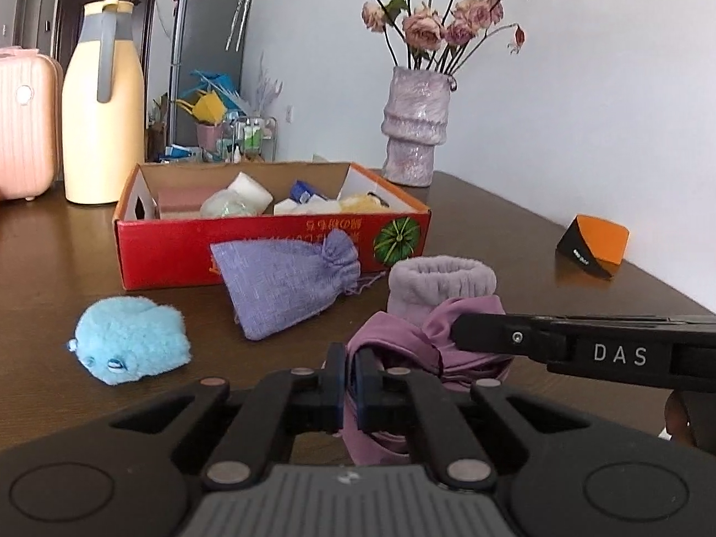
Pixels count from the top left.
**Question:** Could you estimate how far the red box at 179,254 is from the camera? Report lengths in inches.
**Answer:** Close to 14.1 inches.

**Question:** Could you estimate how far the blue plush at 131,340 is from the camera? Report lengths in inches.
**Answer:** Close to 9.5 inches.

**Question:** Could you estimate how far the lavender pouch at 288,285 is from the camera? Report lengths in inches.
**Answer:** Close to 13.3 inches.

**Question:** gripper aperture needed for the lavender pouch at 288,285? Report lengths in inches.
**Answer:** Just about 3.0 inches.

